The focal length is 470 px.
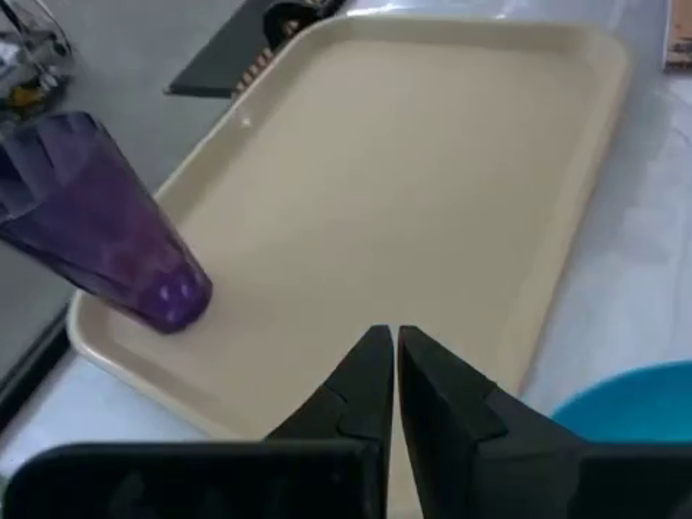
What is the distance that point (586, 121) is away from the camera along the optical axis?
0.386 m

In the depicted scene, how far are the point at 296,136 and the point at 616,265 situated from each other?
320 mm

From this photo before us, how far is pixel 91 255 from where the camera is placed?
0.287m

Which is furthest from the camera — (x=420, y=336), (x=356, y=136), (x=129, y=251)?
(x=356, y=136)

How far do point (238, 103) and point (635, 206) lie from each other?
1.272ft

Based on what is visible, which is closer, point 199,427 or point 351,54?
point 199,427

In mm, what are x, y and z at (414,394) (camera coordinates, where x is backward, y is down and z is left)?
(-84, 24, -12)

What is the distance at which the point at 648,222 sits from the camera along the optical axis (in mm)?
324

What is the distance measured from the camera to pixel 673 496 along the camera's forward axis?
36 mm

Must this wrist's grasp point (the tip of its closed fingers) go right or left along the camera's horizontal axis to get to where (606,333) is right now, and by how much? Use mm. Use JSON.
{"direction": "right", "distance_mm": 152}

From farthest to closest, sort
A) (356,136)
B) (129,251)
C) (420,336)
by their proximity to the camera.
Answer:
(356,136), (129,251), (420,336)

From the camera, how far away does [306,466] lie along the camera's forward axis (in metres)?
0.035

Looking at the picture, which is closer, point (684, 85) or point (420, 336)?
point (420, 336)

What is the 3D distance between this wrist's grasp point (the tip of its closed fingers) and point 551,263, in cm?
23.0

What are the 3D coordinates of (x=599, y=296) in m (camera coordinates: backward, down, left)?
(-0.304, 0.024, -0.167)

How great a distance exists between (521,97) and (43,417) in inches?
19.27

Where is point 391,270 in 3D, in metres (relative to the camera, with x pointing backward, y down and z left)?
(-0.364, 0.008, -0.035)

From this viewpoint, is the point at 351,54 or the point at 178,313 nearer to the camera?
the point at 178,313

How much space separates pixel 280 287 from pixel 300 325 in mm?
42

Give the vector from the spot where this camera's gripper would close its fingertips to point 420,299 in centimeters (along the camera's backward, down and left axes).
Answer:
(-23.4, 0.9, -4.3)

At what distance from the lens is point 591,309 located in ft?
0.986

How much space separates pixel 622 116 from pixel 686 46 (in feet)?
0.280

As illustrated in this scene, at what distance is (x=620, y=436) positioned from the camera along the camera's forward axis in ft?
0.820

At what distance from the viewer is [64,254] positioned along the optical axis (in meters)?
0.277

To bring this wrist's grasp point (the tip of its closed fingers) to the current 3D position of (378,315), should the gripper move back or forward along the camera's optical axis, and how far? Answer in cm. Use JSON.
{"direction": "forward", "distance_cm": 23.6}

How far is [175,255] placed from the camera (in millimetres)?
345

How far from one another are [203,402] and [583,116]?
381mm
